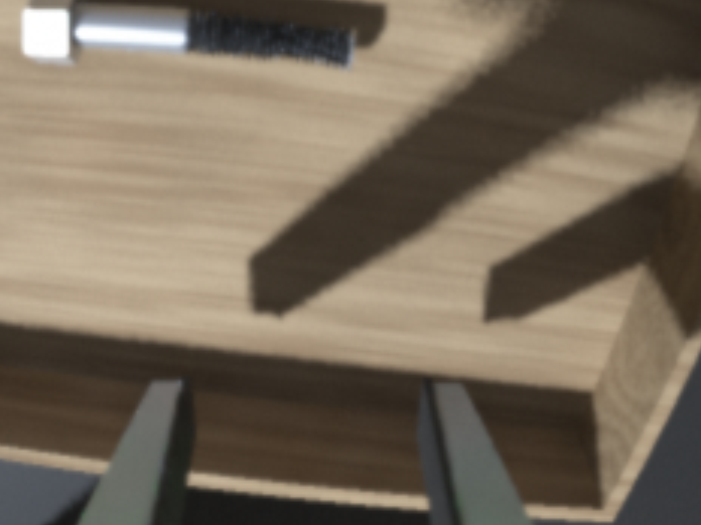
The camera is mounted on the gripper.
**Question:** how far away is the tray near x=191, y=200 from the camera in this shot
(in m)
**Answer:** 0.11

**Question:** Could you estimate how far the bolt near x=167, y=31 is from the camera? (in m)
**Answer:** 0.09

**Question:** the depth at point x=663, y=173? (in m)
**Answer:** 0.11

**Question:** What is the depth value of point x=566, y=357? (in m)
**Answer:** 0.13

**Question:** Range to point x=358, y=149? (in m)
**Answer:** 0.11

